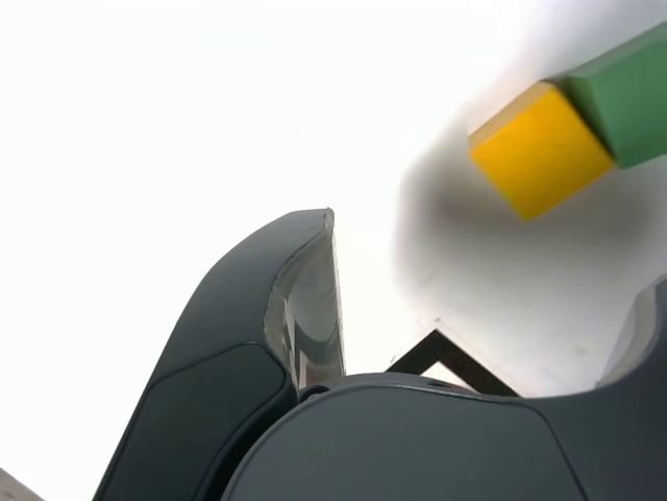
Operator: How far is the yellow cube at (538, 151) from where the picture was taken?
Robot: around 15.9 cm
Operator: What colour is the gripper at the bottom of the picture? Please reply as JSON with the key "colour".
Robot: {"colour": "dark grey"}
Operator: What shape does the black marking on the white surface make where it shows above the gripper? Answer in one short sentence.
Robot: It makes an angled corner that points upward.
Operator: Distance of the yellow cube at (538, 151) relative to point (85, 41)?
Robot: around 25.9 cm
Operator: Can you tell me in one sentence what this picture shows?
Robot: A dark grey robot gripper is held over a bright white surface, with some colourful blocks near the upper right and part of a black outline on the surface.
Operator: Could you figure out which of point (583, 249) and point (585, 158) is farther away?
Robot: point (583, 249)
